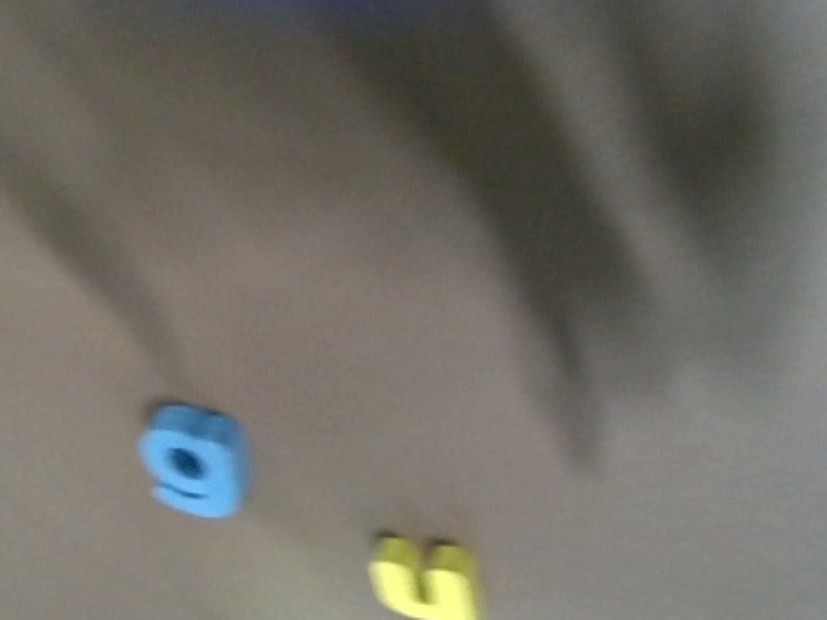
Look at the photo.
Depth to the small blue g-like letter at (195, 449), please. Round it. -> 20 cm
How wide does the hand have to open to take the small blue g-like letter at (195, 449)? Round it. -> 3 cm
